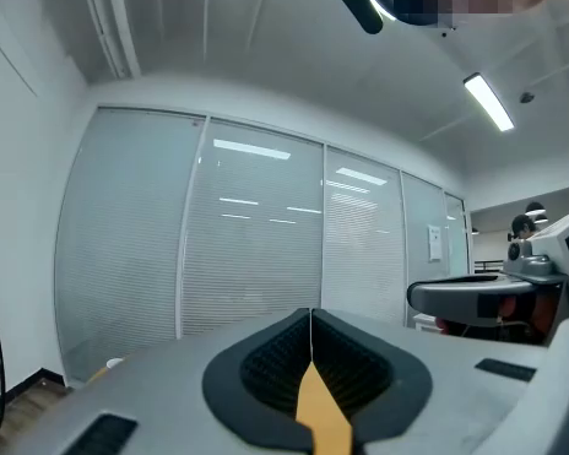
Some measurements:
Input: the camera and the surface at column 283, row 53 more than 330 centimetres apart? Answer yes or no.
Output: no
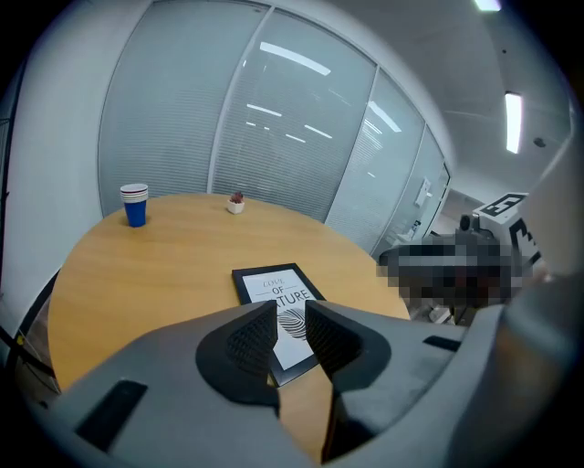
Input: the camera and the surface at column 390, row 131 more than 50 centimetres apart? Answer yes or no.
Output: yes
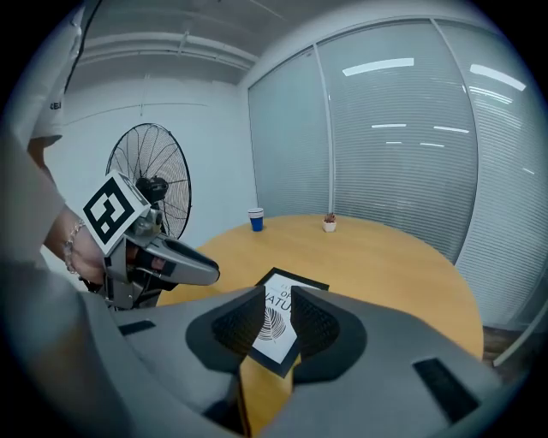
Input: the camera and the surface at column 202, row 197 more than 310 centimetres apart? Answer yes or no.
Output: no
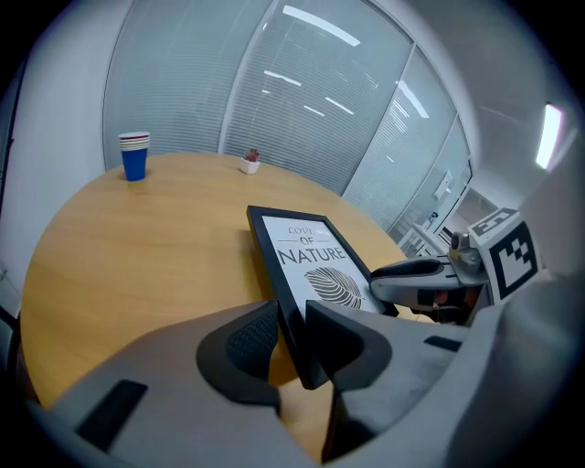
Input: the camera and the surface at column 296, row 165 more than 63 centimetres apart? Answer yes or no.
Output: yes
